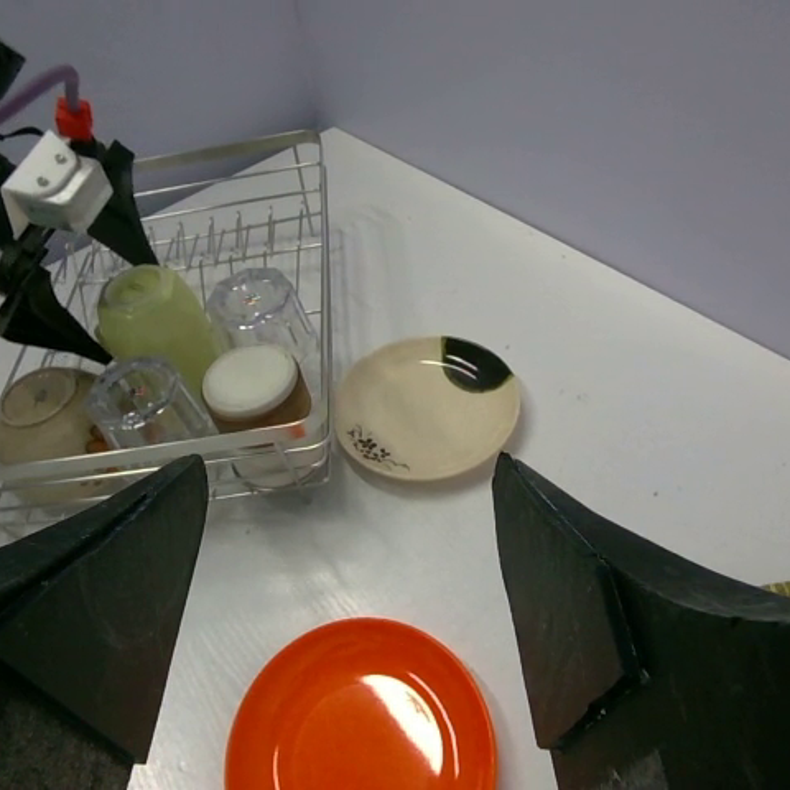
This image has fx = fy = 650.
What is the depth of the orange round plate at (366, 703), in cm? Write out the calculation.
True span: about 14.3 cm
Opposite edges: (241, 704), (484, 704)
Span in pixels = 484 - 241 = 243 px
Distance from the camera = focal length * true span / span in pixels = 650 * 14.3 / 243 = 38.3 cm
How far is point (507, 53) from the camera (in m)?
0.591
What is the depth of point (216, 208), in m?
0.799
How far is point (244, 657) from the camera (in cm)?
41.9
